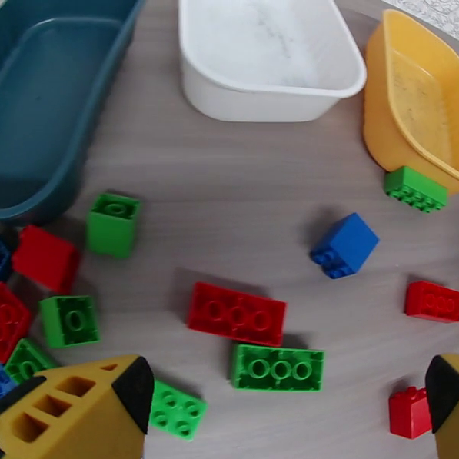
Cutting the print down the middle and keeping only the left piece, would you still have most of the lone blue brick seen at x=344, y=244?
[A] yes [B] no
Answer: B
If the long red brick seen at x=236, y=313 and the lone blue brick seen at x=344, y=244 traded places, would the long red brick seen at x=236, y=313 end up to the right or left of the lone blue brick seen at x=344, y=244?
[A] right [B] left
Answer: A
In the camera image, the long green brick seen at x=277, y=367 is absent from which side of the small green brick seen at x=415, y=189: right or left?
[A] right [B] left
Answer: A
